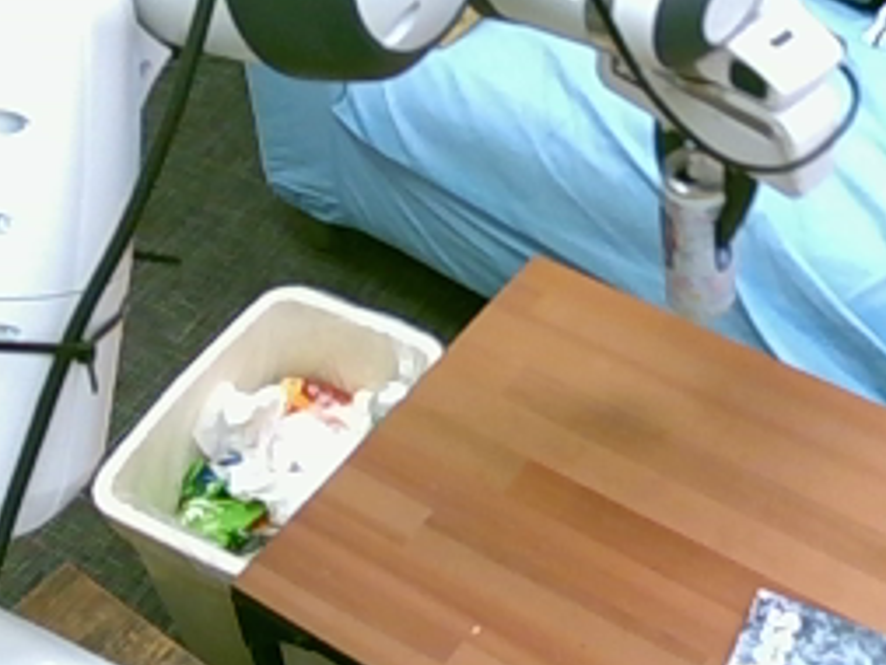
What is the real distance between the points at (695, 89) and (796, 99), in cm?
8.9
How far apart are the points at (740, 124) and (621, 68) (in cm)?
11.9
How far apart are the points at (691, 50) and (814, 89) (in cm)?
13.7
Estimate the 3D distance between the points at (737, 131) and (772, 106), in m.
0.058
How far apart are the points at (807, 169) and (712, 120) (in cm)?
8.1
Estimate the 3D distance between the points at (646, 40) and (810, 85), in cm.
16.0
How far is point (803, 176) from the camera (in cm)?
91.8
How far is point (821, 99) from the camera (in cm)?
89.6
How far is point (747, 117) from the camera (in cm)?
92.9
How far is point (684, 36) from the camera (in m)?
0.783
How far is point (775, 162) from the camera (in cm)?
92.7
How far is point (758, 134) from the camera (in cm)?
92.6
